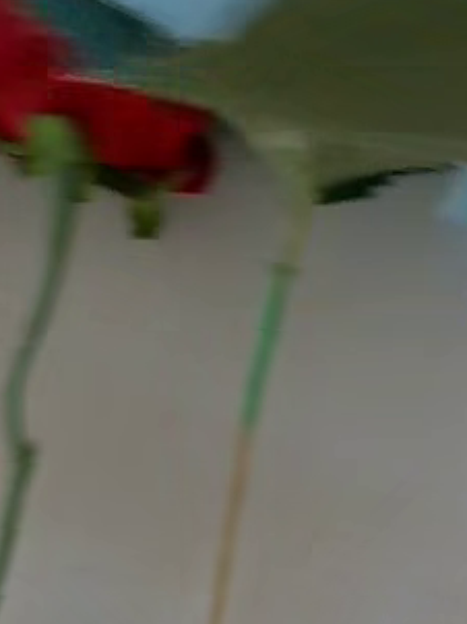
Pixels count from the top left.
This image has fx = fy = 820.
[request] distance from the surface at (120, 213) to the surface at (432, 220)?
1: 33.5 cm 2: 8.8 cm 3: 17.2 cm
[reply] 2
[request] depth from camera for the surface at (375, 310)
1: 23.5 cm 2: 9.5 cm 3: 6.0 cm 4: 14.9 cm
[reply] 1
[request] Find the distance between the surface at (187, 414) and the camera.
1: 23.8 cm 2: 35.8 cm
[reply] 1
